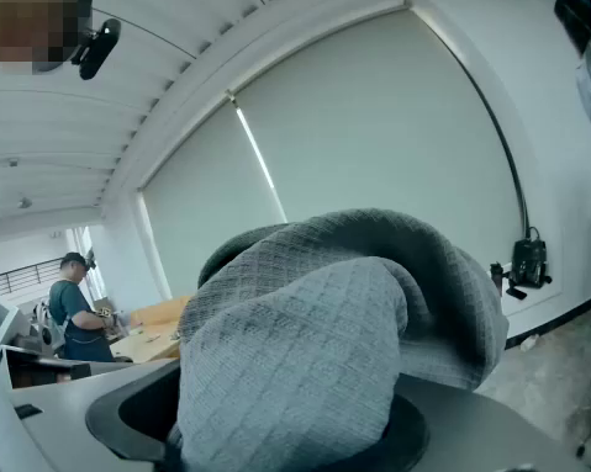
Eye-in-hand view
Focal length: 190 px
- camera range to pixel (270,206): 147cm
- viewer distance to pixel (318,158): 133cm
- pixel (200,244) range from camera: 170cm
- depth at pixel (310,159): 135cm
- pixel (138,321) camera distance: 183cm
- pixel (270,206) → pixel (318,158) length: 50cm
- Euclidean distance pixel (174,346) to pixel (201,350): 148cm
- pixel (201,350) range from camera: 6cm
